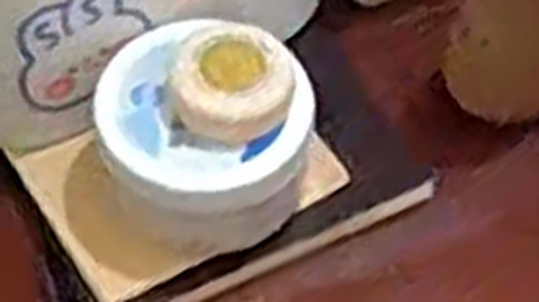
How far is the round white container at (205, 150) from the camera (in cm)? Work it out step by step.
Edges: (209, 18), (209, 254)
Real size ≈ 10.4 cm
Size in the image = 254 − 18 = 236 px
Focal length ≈ 1430 px
Depth = focal length × real size ÷ size in the image = 1430 × 10.4 ÷ 236 = 63.0 cm
